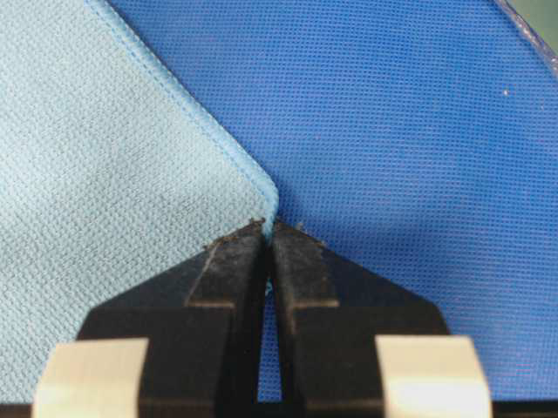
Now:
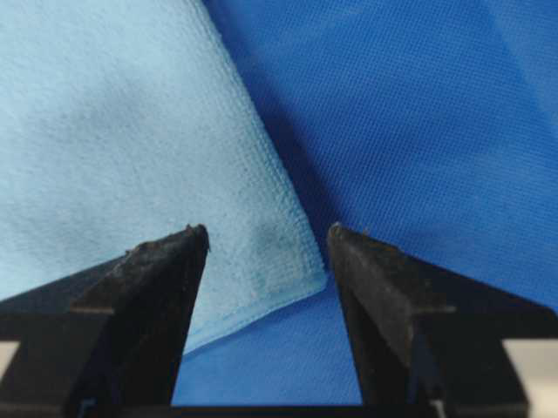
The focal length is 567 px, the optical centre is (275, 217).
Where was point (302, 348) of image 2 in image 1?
out of view
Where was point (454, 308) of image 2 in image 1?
on the gripper
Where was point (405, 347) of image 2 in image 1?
on the gripper
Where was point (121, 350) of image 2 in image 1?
on the gripper
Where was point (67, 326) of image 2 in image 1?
on the gripper
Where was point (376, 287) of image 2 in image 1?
on the gripper
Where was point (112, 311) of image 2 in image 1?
on the gripper
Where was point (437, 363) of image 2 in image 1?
on the gripper
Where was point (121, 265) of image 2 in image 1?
on the gripper
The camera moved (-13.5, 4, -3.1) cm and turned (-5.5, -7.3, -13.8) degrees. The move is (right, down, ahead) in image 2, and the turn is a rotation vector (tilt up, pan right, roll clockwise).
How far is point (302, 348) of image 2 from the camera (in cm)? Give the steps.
In image 1: out of view, so can't triangulate
Depth by eye ≈ 20.0 cm
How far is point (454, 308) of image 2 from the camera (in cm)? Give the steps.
In image 1: it moves with the camera, so can't triangulate
Depth by eye ≈ 9.1 cm
